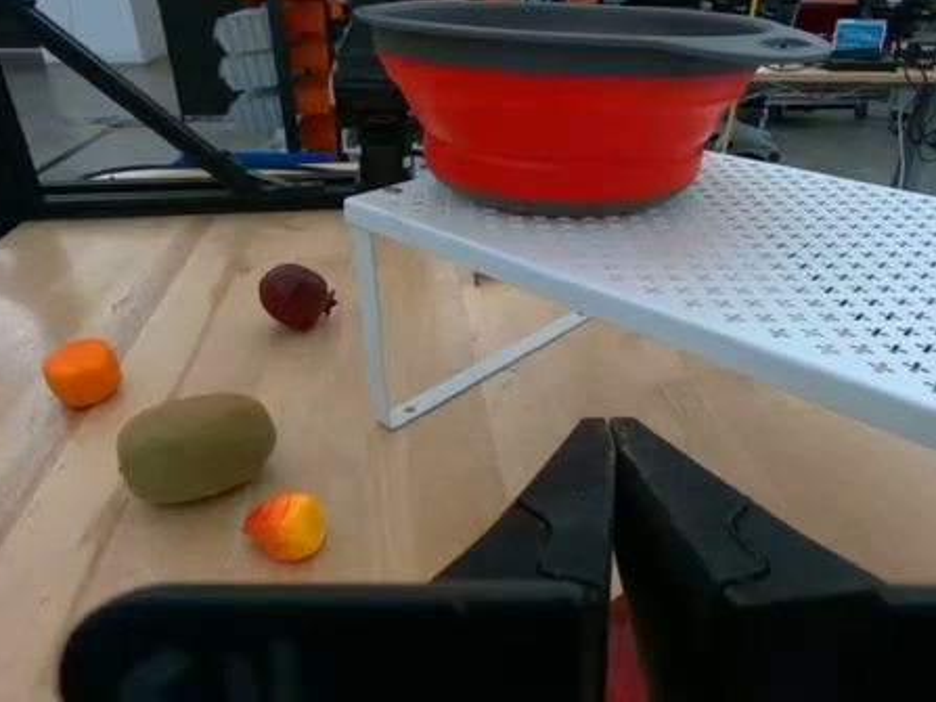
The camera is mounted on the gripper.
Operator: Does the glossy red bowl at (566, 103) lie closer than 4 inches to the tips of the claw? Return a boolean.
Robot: False
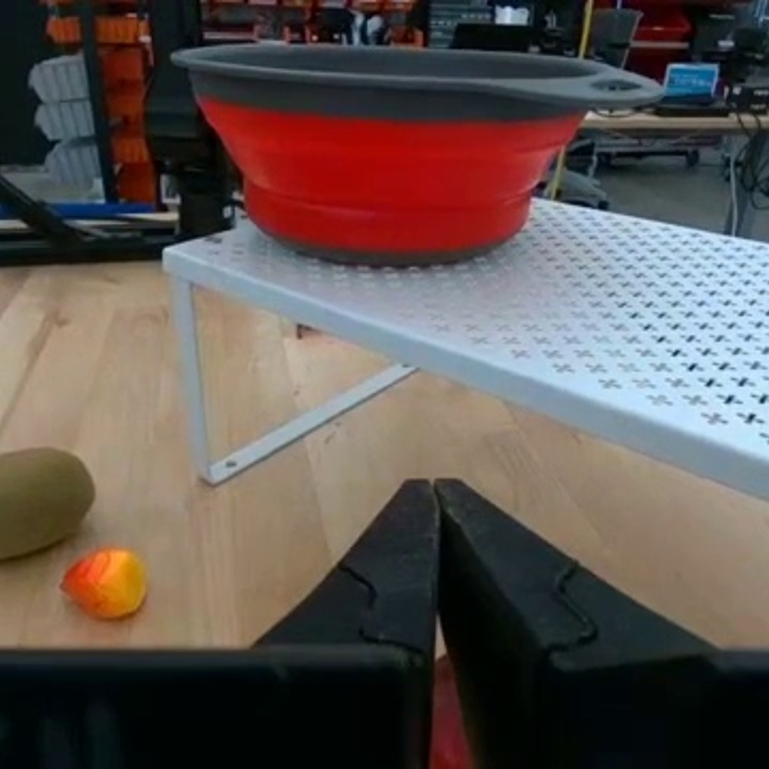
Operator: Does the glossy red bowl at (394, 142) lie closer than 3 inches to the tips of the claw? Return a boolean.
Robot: False
